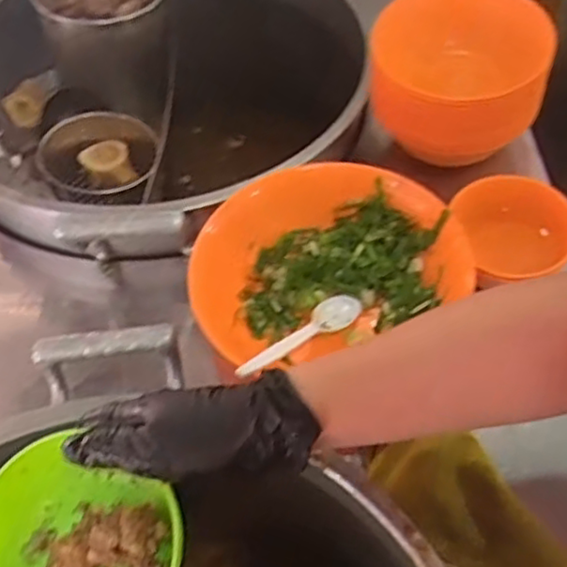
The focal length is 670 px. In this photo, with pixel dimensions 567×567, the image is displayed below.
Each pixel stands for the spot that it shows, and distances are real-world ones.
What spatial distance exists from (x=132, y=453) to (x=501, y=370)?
21.1 centimetres

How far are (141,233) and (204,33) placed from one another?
544mm

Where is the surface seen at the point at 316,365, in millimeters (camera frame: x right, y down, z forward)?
(19, 48, 385)

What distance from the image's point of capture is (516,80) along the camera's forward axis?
2.210 feet

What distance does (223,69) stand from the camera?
1015 millimetres

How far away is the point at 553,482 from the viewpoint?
490 millimetres

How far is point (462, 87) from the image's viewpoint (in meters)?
0.698

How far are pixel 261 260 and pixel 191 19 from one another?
519 millimetres

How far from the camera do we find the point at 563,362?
0.363 meters

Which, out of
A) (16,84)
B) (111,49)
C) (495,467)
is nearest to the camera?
(495,467)

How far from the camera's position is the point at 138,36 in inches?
30.74

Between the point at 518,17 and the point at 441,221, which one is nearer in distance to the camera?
the point at 441,221

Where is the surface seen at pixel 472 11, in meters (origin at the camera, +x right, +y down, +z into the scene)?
(0.172, -0.245, 0.623)

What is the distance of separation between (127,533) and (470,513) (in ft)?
0.782

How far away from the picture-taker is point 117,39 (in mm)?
780

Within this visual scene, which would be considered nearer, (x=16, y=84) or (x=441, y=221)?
(x=441, y=221)

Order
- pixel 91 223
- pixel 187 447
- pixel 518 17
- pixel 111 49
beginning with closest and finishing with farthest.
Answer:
pixel 187 447 → pixel 91 223 → pixel 518 17 → pixel 111 49

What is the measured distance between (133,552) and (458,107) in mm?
438

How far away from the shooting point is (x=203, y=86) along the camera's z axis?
40.85 inches

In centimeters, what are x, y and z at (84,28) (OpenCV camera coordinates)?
(-21.7, -27.7, 76.4)

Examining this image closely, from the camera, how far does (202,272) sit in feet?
1.708

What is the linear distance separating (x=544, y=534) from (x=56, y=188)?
0.525 m

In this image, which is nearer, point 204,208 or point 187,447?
point 187,447
